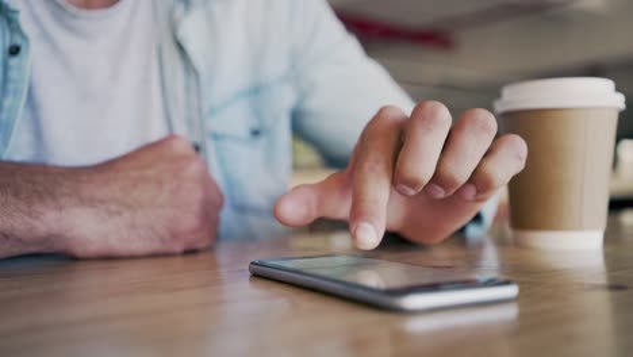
How much is the width of the disposable coffee cup @ (x=561, y=158)? Round it. Answer in a sentence.
=> The disposable coffee cup @ (x=561, y=158) is roughly 3 inches across.
Which of these is bigger in the real scene: the disposable coffee cup @ (x=561, y=158) or the white plastic lid @ (x=560, y=95)? Answer in a sentence.
=> Of the two objects, the disposable coffee cup @ (x=561, y=158) and the white plastic lid @ (x=560, y=95), the larger is the disposable coffee cup.
Along the viewing direction, how far away is the disposable coffee cup @ (x=561, y=158)? Round it. Answer in a sentence.
=> The disposable coffee cup @ (x=561, y=158) has a depth from the camera of 28 inches.
Identify the one closer to the camera: the phone screen @ (x=378, y=272) or the white plastic lid @ (x=560, y=95). Answer in a sentence.
=> Of the two, the phone screen @ (x=378, y=272) and the white plastic lid @ (x=560, y=95), the one nearest the camera is the phone screen.
what depth is the smartphone @ (x=387, y=281) at
Round it. Answer in a sentence.
=> The range from the camera to the smartphone @ (x=387, y=281) is 19 inches.
Looking at this picture, how long is the smartphone @ (x=387, y=281)? Round it. Answer in a sentence.
=> The true length of the smartphone @ (x=387, y=281), not its pixel size, is 5 inches.
